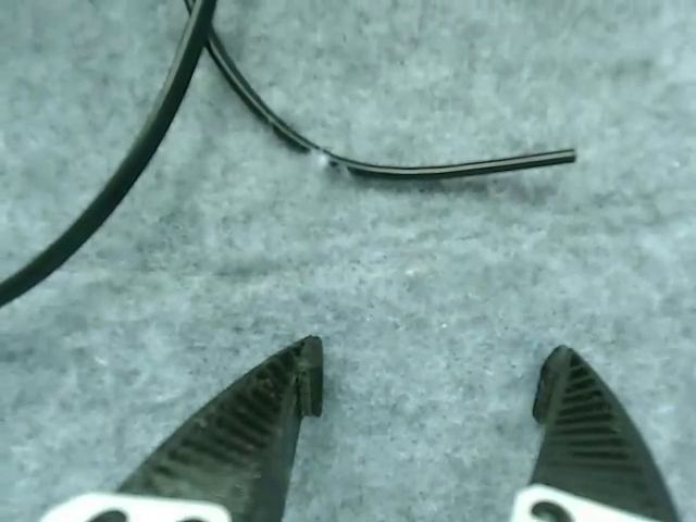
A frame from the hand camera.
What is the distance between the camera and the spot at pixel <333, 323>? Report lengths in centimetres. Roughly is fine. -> 12 cm.
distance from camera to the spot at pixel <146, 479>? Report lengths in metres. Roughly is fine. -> 0.08 m.
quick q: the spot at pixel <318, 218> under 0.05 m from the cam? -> No.
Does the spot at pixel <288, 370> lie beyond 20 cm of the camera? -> No.
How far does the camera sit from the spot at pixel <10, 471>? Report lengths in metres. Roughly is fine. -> 0.13 m.
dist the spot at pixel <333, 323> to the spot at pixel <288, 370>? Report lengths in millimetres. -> 20 mm.
